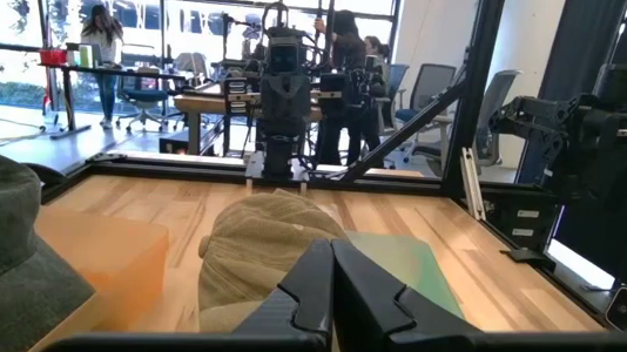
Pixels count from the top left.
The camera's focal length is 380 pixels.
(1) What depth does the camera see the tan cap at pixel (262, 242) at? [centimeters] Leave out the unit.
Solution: 28
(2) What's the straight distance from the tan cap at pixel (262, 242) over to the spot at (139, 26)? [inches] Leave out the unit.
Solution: 170
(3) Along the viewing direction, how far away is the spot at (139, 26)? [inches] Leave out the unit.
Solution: 153
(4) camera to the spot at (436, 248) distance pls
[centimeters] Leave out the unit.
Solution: 57
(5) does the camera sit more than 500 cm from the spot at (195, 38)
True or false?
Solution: false
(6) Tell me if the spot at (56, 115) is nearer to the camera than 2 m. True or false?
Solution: false
